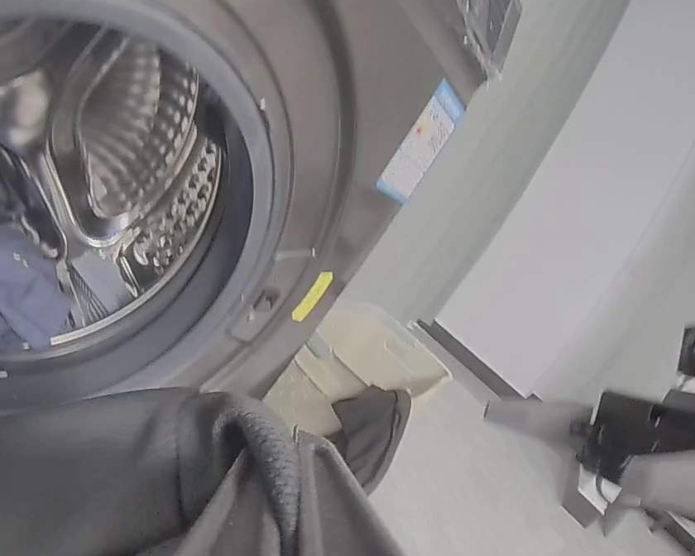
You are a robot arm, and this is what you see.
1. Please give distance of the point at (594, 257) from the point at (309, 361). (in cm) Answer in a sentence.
Between the point at (594, 257) and the point at (309, 361), the distance is 217.4 cm.
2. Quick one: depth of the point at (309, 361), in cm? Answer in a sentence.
The depth of the point at (309, 361) is 70.5 cm.
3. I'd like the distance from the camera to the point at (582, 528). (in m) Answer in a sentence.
The depth of the point at (582, 528) is 1.529 m.
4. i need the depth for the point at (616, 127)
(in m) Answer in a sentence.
In this image, the depth of the point at (616, 127) is roughly 2.246 m.
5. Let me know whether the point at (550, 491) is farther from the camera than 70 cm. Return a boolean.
True
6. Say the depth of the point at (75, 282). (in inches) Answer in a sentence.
The point at (75, 282) lies at roughly 18.7 in from the camera.
